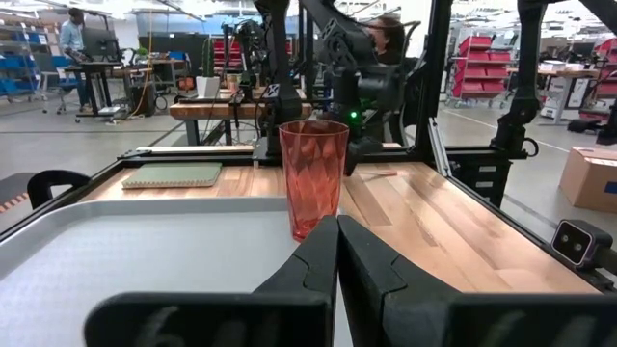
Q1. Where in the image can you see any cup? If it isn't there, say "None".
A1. column 313, row 173

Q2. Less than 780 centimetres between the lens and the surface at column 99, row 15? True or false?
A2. true

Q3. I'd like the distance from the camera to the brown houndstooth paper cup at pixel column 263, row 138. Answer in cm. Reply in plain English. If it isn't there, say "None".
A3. None

